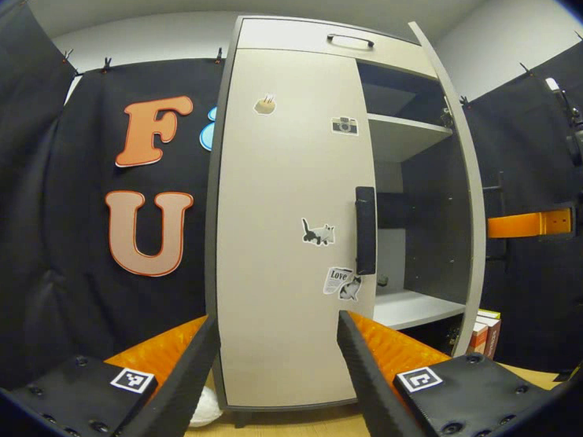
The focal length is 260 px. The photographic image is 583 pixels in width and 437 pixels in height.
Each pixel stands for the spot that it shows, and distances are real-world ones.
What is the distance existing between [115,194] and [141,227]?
15.9 centimetres

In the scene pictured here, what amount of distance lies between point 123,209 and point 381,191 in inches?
32.62

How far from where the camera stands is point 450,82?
0.437 meters

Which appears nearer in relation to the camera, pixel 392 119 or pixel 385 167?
pixel 392 119

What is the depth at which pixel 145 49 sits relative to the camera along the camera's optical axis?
3.905ft

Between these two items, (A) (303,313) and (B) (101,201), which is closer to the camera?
(A) (303,313)

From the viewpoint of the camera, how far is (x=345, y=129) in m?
0.402

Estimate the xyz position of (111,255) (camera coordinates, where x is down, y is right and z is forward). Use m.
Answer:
(0.157, -0.607, 0.690)

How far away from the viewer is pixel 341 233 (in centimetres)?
38.5

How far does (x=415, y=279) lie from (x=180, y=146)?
884mm

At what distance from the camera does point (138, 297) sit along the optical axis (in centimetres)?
71.9

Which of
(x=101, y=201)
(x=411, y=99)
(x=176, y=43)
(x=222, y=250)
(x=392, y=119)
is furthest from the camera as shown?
(x=176, y=43)

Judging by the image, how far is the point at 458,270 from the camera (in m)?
0.474

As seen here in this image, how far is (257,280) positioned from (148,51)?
1921mm

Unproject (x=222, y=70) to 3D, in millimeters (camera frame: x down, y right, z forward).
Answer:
(-666, -268, 810)

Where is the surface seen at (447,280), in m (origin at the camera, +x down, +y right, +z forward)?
(0.176, 0.381, 0.515)

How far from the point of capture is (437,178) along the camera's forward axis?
1.820 feet

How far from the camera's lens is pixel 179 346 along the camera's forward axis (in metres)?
0.104

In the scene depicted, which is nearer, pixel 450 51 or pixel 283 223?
pixel 283 223

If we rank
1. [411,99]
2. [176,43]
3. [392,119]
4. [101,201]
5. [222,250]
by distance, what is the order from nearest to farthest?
[222,250] → [392,119] → [411,99] → [101,201] → [176,43]

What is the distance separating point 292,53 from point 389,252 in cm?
67.2

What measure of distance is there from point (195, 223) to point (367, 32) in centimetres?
80.8

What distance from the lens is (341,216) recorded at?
38.7 centimetres
